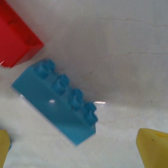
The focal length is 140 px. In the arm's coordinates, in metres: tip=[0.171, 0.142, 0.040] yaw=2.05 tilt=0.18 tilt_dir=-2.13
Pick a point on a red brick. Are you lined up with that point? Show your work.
Red brick: at (1, 31)
Going straight down, the gripper lands at: (72, 132)
Offset right in the image: about -0.041 m
Offset up in the image: about 0.067 m
Image right, in the arm's axes = (cos(yaw), sin(yaw)) = (cos(2.05), sin(2.05)) = (-0.461, 0.887)
Image up, in the arm's axes = (-sin(yaw), cos(yaw)) = (-0.887, -0.461)
Move = offset right * image right + offset up * image up = -0.041 * (-0.461, 0.887) + 0.067 * (-0.887, -0.461) = (-0.041, -0.067) m
Goal = tip + move = (0.171, 0.142) + (-0.041, -0.067) = (0.130, 0.075) m
Distance to move = sqrt((-0.041)^2 + (-0.067)^2) = 0.079 m
Lined up (within 0.02 m)? 0.079 >= 0.02, so no
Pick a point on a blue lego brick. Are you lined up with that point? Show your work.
Blue lego brick: at (57, 101)
Going straight down, the gripper lands at: (72, 132)
Offset right in the image: about -0.009 m
Offset up in the image: about 0.024 m
Image right, in the arm's axes = (cos(yaw), sin(yaw)) = (cos(2.05), sin(2.05)) = (-0.461, 0.887)
Image up, in the arm's axes = (-sin(yaw), cos(yaw)) = (-0.887, -0.461)
Move = offset right * image right + offset up * image up = -0.009 * (-0.461, 0.887) + 0.024 * (-0.887, -0.461) = (-0.017, -0.019) m
Goal = tip + move = (0.171, 0.142) + (-0.017, -0.019) = (0.154, 0.123) m
Distance to move = sqrt((-0.017)^2 + (-0.019)^2) = 0.025 m
Lined up (within 0.02 m)? 0.025 >= 0.02, so no
